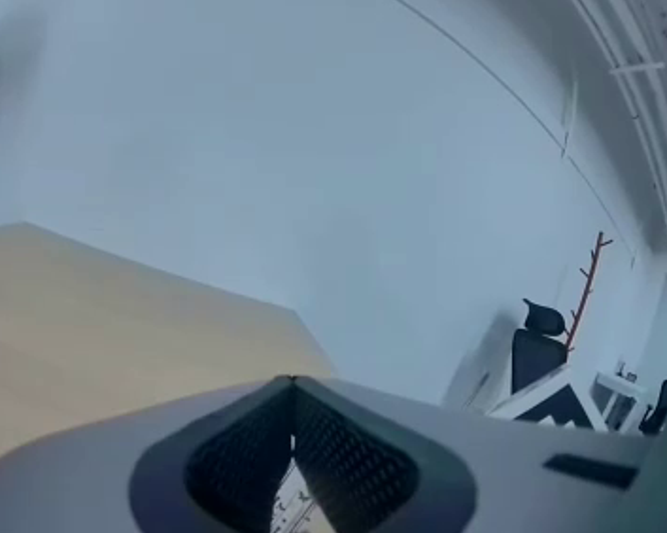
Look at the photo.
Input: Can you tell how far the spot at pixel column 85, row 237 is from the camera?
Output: around 67.9cm
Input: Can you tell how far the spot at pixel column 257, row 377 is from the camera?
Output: around 50.7cm
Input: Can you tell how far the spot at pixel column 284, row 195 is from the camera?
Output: around 90.0cm
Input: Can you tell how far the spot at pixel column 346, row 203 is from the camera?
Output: around 99.2cm
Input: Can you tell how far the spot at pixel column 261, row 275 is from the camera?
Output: around 93.2cm
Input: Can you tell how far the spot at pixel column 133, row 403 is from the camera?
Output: around 29.8cm
